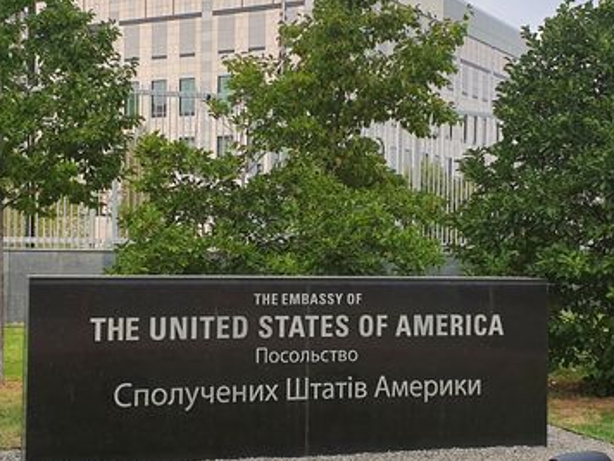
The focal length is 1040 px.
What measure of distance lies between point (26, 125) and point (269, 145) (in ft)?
9.44

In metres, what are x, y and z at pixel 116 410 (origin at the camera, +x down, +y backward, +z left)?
(1.42, -8.17, 1.51)

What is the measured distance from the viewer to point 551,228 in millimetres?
12534

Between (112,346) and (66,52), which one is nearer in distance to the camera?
(112,346)

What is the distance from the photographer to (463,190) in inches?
822

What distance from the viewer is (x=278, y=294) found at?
28.6ft

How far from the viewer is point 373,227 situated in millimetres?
11449

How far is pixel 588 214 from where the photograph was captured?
40.7 ft

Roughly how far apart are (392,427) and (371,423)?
0.20 m

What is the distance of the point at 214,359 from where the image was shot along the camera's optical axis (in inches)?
334

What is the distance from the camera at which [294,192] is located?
39.3 ft

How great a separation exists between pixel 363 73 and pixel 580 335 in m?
4.29

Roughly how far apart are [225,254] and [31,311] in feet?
12.3

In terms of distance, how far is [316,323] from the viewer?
29.0ft

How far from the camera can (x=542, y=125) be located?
12.8 m

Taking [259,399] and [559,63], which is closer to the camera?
[259,399]

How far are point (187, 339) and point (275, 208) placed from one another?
12.0ft

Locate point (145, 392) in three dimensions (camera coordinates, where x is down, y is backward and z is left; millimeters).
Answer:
(1300, -8261, 1294)

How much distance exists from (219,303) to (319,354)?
1.00 meters

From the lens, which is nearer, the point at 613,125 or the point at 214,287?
the point at 214,287

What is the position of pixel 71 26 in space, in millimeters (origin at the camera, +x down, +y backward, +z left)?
(-2520, -12788, 2917)
